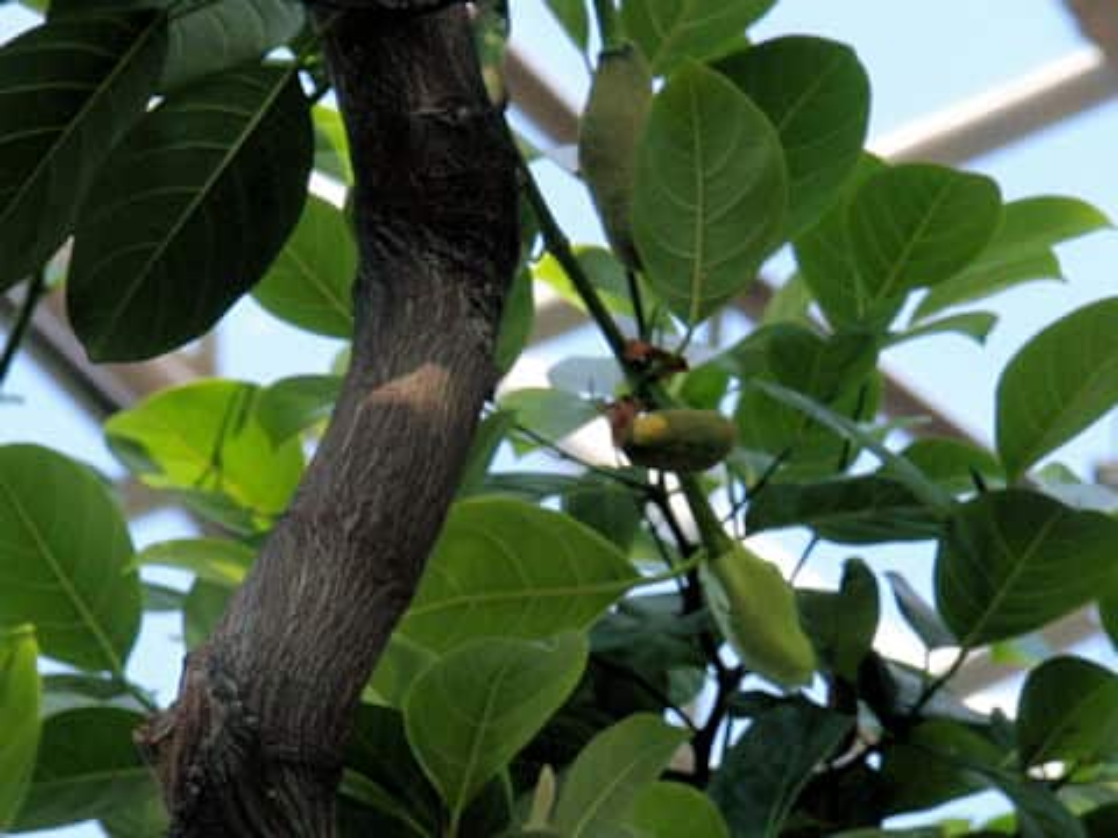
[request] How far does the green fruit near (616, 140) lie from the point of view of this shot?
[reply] about 46.5 inches
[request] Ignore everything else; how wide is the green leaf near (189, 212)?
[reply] about 2.8 inches
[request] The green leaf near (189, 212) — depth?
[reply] about 46.8 inches
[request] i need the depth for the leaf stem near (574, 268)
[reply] about 46.7 inches
